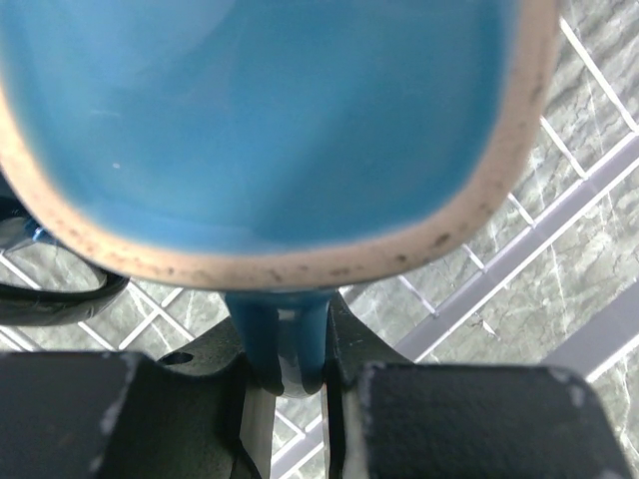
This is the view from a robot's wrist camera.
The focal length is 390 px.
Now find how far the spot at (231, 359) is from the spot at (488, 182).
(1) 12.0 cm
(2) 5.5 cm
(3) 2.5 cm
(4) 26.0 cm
2

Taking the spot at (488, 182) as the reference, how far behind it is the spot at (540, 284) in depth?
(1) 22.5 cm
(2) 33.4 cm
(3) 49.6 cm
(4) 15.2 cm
4

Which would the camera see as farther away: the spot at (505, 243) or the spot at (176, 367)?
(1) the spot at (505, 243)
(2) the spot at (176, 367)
1

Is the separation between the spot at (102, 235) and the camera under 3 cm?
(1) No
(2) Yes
1

